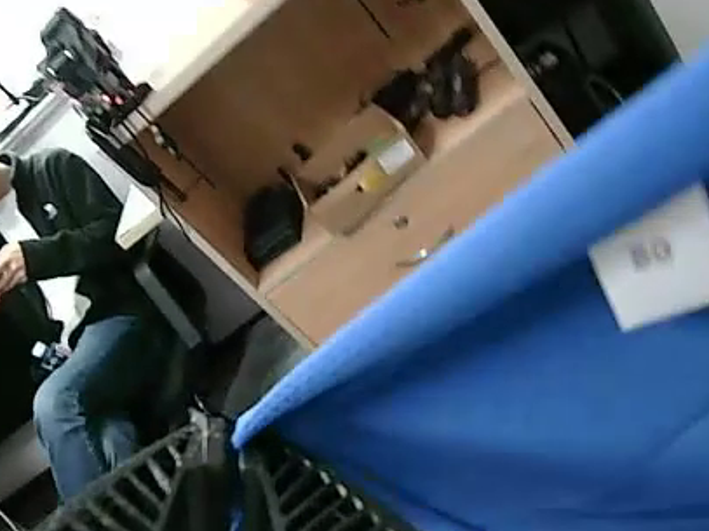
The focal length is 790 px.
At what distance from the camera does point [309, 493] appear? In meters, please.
Approximately 0.112 m.
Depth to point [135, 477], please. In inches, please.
Approximately 4.3 in.
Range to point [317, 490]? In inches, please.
Approximately 4.3 in.
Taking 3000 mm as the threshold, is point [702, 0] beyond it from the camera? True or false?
False.
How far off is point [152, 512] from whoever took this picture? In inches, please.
Approximately 4.0 in.
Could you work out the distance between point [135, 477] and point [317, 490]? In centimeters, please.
Approximately 2.6 cm.
